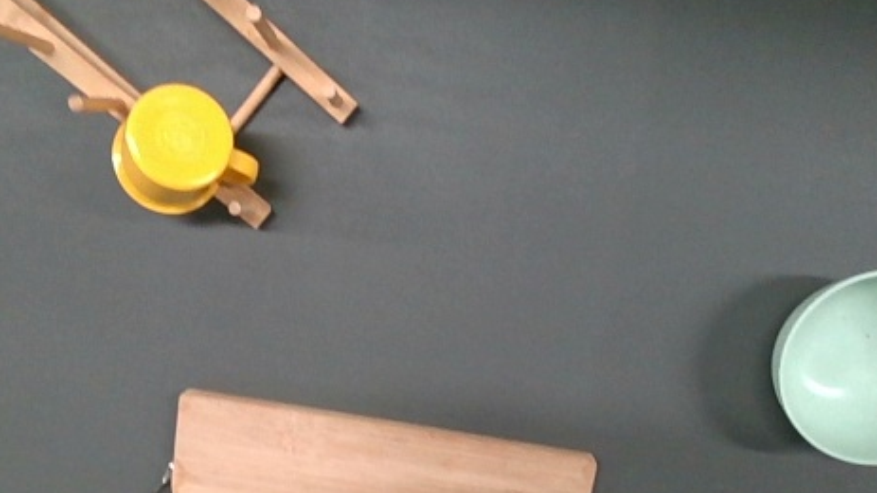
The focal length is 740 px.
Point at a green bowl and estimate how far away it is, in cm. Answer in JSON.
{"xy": [872, 353], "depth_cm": 53.4}
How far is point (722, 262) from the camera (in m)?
0.544
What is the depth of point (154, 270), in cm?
58.6
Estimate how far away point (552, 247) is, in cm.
55.4
